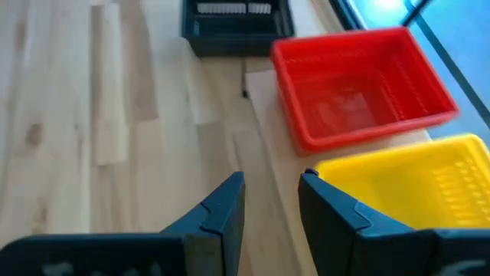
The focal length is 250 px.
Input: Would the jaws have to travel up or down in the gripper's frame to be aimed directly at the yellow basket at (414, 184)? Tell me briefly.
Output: You'd move down.
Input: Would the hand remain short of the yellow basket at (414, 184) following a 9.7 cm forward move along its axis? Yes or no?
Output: yes
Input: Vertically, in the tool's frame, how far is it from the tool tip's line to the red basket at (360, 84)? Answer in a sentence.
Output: In the gripper's frame, the red basket at (360, 84)'s up/down displacement from the approach line is 0.9 cm up.
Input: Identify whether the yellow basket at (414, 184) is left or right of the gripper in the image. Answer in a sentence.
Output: Horizontally, the yellow basket at (414, 184) is offset from the gripper to the right.
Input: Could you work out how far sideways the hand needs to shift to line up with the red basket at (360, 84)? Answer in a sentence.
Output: The left/right displacement of the red basket at (360, 84) relative to the tool tip is 13.3 cm right.
